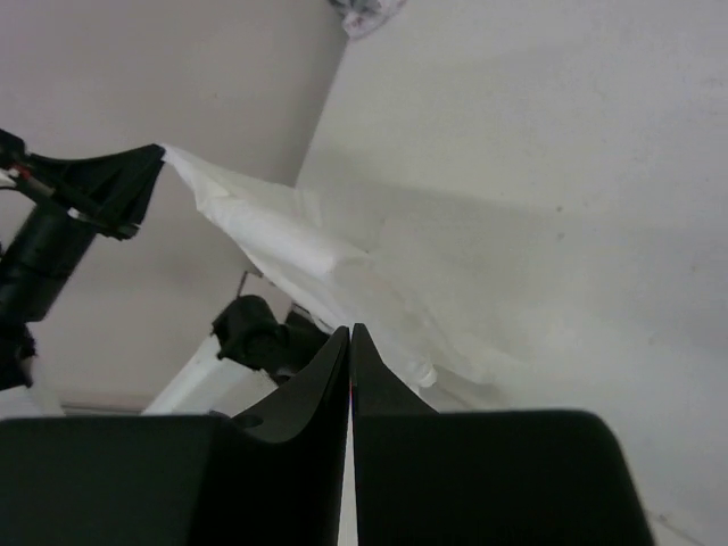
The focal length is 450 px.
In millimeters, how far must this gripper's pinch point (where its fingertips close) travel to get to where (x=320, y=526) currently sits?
82

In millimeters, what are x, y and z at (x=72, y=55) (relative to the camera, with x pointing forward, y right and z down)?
(649, -431, -326)

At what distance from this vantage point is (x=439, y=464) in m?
0.032

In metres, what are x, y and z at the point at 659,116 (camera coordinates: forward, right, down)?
(0.370, 0.245, -0.134)

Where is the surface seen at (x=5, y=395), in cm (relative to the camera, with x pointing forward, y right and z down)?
(43.3, -35.3, 11.6)

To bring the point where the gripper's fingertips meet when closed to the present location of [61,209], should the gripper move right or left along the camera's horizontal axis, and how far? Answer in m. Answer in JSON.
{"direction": "left", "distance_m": 0.270}

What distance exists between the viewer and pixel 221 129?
2.623 ft

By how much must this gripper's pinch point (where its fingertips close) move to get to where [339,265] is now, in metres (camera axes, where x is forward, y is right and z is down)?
(0.149, -0.013, -0.027)

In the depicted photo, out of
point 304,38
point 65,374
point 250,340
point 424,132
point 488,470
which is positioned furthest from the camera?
point 304,38

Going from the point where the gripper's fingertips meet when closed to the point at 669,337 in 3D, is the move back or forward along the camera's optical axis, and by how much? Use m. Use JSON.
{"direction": "forward", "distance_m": 0.175}

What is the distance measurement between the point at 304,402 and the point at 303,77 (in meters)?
0.893

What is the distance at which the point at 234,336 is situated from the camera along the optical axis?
1.750ft

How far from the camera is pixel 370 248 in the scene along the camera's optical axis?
2.007 ft

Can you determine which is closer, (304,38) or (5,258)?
(5,258)

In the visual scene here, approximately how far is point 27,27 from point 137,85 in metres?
0.144

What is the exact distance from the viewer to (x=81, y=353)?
2.445ft

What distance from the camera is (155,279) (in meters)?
0.791

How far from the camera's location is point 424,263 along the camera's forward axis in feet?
1.734

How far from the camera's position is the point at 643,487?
313mm

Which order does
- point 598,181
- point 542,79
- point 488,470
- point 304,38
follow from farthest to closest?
point 304,38, point 542,79, point 598,181, point 488,470

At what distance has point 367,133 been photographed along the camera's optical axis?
689 mm

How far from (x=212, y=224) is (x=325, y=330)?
345 mm

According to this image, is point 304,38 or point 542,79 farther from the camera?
point 304,38

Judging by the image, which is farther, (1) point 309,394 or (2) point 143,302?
(2) point 143,302

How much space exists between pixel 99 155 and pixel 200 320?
33.4 cm

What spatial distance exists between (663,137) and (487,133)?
0.607 ft

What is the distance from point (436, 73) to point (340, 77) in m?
0.260
